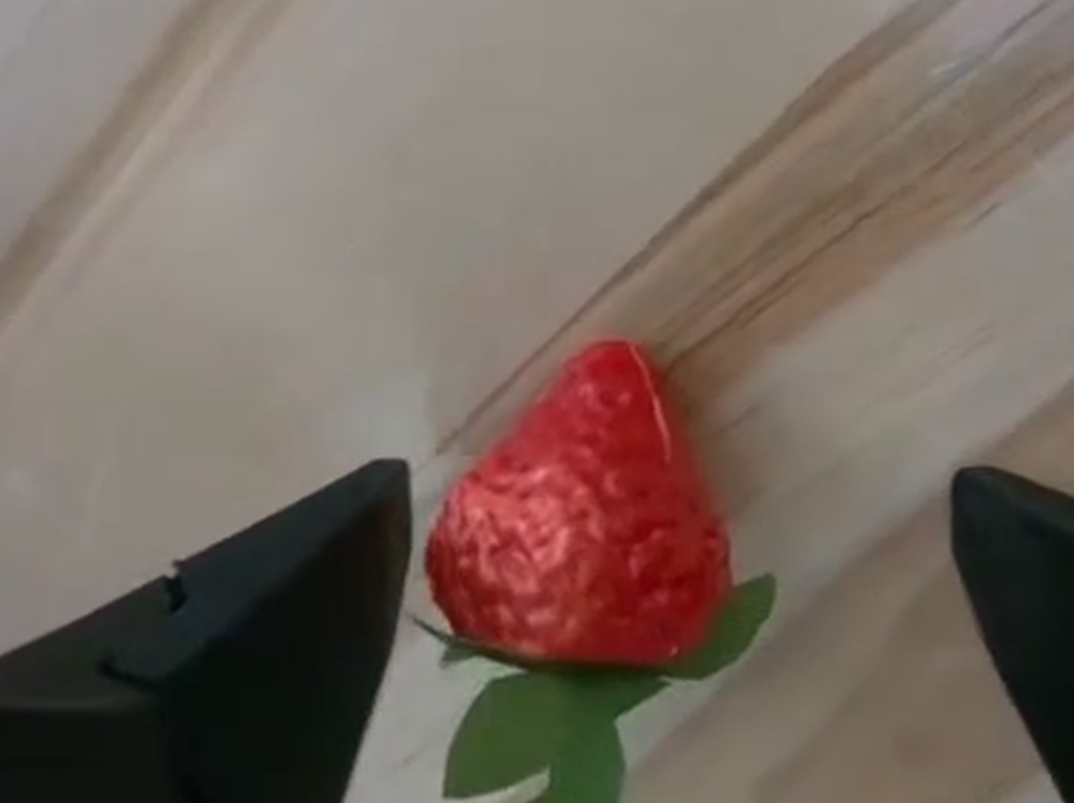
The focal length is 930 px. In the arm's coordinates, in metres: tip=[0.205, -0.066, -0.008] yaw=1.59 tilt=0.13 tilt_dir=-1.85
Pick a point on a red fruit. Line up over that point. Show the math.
Red fruit: at (579, 539)
Where the gripper would land: (688, 500)
Offset right in the image ≈ -0.010 m
Offset up in the image ≈ 0.006 m (as if seen from straight overhead; perspective puts the point's pixel below the landing spot)
Image right, in the arm's axes = (cos(yaw), sin(yaw)) = (cos(1.59), sin(1.59)) = (-0.019, 1.000)
Image up, in the arm's axes = (-sin(yaw), cos(yaw)) = (-1.000, -0.019)
Move = offset right × image right + offset up × image up = -0.010 × (-0.019, 1.000) + 0.006 × (-1.000, -0.019) = (-0.006, -0.010) m
New position = tip + move = (0.205, -0.066) + (-0.006, -0.010) = (0.199, -0.076) m
Length of the move = √((-0.006)² + (-0.010)²) = 0.012 m
Already lined up (within 0.02 m)? 0.012 < 0.02, so yes
